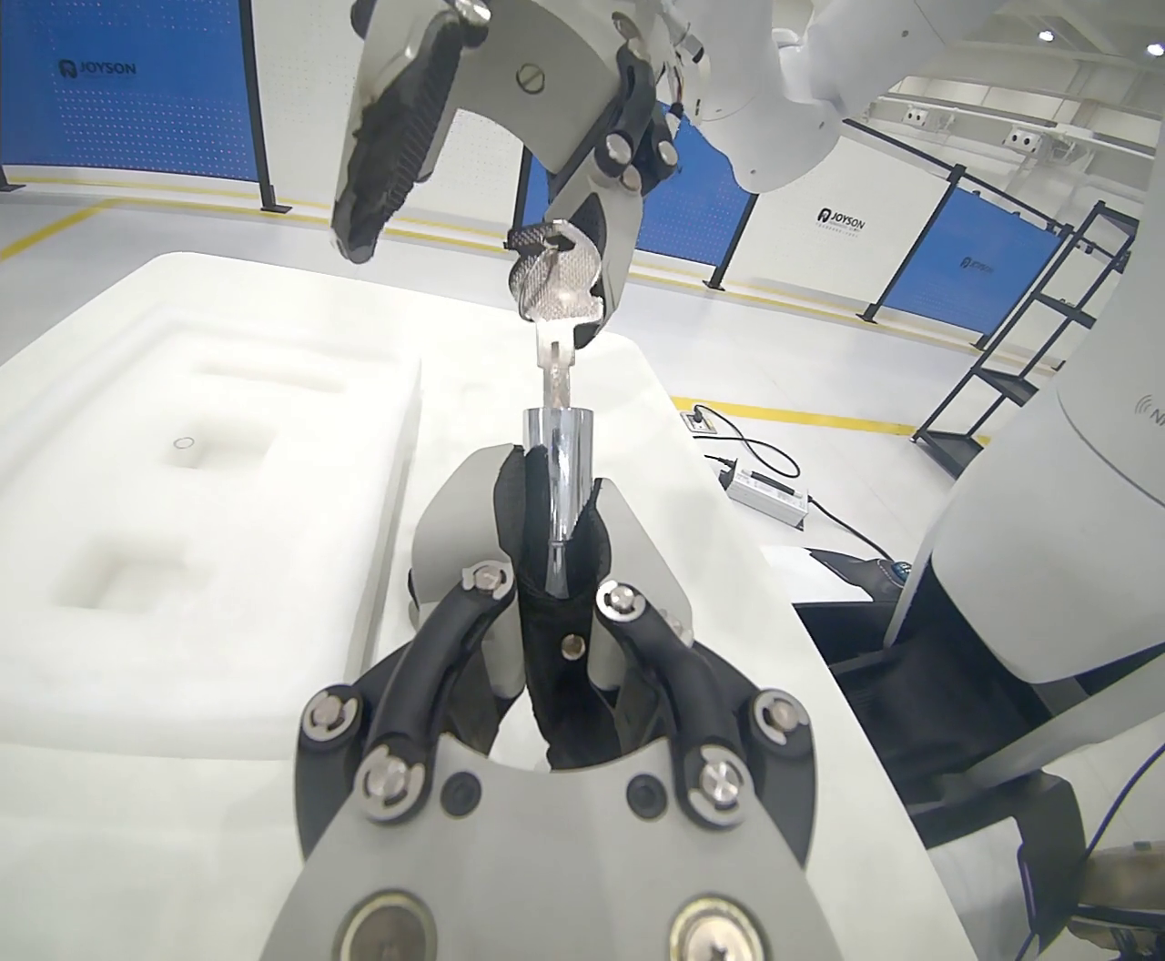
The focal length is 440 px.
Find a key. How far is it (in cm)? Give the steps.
Location: (554, 283)
Edges: (553, 222), (557, 321)
Size in the image = √((557 − 553)² + (321 − 222)²) = 99 px
Physical size ≈ 2.5 cm
Distance from the camera = focal length × physical size ÷ size in the image = 440 × 2.5 ÷ 99 = 11.1 cm
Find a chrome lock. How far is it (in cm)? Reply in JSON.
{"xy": [558, 447], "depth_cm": 10.9}
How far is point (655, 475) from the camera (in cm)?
39.8
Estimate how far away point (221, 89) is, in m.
2.008
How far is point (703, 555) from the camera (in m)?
0.335
